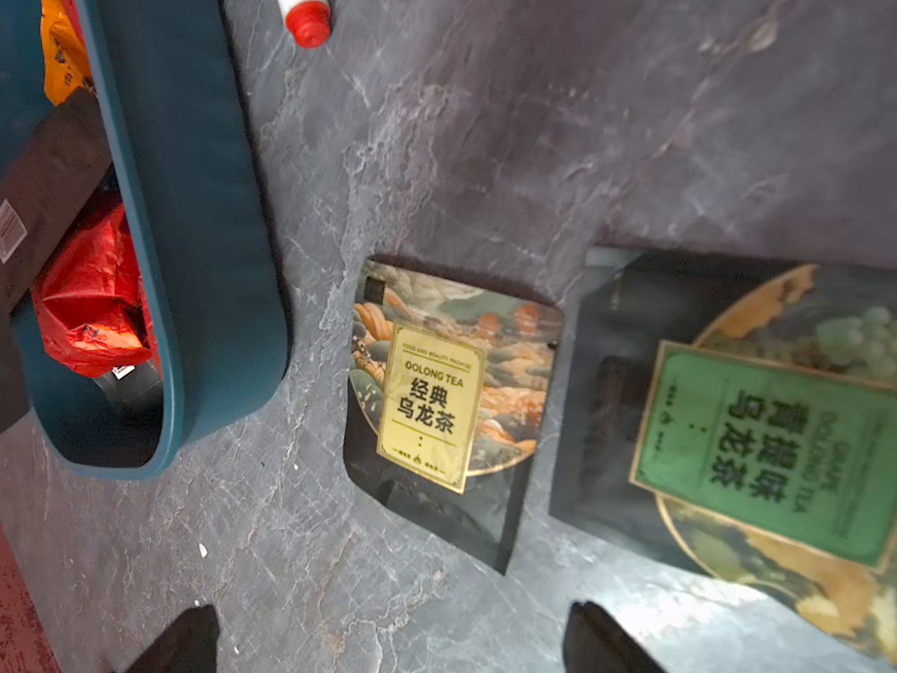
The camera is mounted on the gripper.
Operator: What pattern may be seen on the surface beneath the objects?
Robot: The surface bears a marble-like pattern of pale, irregular veins on grey.
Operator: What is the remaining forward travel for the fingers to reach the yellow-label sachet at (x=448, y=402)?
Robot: 8.2 cm
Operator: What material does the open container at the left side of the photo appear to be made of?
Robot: Most likely plastic.
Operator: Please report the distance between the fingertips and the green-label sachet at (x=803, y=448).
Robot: 10.1 cm
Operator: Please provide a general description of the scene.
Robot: Two dark oolong tea sachets, one with a yellow label and one with a green label, lie on a grey, veined surface. To their left stands an open blue container holding several wrapped items, including a shiny red packet. Part of a white object with a red end is visible near the top, and dark gripper tips show along the lower edge.
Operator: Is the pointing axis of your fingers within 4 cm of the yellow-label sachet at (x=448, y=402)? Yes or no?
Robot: Yes
